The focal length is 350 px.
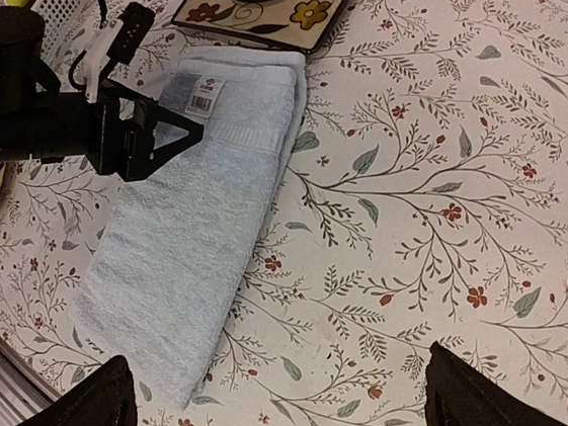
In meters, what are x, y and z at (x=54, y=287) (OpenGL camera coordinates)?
(-0.282, -0.095, -0.354)

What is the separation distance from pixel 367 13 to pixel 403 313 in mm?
315

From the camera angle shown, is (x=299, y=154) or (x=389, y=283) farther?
(x=299, y=154)

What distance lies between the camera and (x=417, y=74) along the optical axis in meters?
0.308

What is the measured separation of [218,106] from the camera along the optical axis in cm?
33.0

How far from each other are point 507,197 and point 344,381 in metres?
0.214

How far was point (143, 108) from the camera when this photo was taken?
0.245 m

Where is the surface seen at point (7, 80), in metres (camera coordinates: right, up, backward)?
(-0.181, 0.085, -0.164)

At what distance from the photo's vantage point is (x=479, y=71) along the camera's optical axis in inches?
11.55

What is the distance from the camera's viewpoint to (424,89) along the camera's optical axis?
30.3 centimetres

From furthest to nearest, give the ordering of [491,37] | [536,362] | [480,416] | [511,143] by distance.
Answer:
[491,37]
[511,143]
[536,362]
[480,416]

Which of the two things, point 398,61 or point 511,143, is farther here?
point 398,61

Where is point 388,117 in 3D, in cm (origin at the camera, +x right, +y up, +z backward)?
(9.8, 8.9, -30.6)

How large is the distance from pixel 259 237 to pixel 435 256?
155mm

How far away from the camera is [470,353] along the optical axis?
0.801 feet

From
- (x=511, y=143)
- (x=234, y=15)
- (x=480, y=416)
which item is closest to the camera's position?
(x=480, y=416)

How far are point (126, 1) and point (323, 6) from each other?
34.4 cm

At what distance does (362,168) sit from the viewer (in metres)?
0.301

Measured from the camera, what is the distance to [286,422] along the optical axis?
26.6cm

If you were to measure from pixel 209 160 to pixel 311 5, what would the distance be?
21.5 centimetres

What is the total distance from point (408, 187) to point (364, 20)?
198mm

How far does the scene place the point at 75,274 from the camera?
350mm
